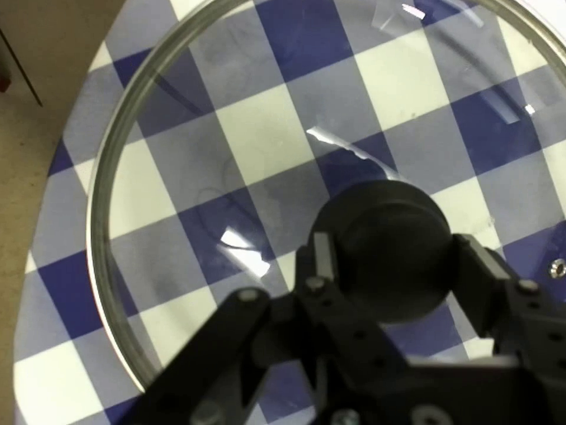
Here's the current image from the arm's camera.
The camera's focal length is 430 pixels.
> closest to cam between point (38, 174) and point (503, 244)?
point (503, 244)
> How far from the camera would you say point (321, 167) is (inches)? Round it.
around 9 inches
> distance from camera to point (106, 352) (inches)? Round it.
around 10 inches
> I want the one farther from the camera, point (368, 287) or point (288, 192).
point (288, 192)
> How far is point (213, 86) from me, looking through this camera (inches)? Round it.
around 9 inches
